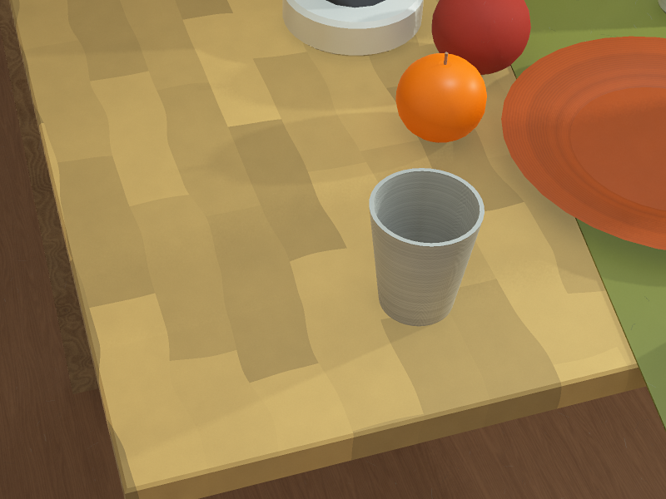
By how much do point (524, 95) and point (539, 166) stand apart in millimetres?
88

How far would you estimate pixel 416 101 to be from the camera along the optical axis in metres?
0.91

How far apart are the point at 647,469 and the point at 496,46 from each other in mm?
1067

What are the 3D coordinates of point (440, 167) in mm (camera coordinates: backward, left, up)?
(-926, -84, 64)

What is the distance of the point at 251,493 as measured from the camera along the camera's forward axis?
70.18 inches

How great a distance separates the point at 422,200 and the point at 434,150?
0.15 meters

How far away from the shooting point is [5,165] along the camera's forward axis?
2293mm

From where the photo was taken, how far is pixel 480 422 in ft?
2.55

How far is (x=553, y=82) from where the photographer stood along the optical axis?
38.77 inches

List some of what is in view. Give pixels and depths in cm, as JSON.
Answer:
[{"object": "cup", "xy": [423, 217], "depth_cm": 81.2}]

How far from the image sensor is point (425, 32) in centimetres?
105.6

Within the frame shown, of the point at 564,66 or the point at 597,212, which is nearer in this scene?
the point at 597,212

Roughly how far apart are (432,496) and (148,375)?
109.2 cm

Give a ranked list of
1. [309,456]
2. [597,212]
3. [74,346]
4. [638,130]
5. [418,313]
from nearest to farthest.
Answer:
[309,456], [418,313], [597,212], [638,130], [74,346]

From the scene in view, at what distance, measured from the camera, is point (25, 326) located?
200.4 centimetres

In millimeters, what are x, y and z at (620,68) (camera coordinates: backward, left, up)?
(-1005, -243, 153)

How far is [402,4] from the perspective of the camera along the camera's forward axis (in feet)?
3.36
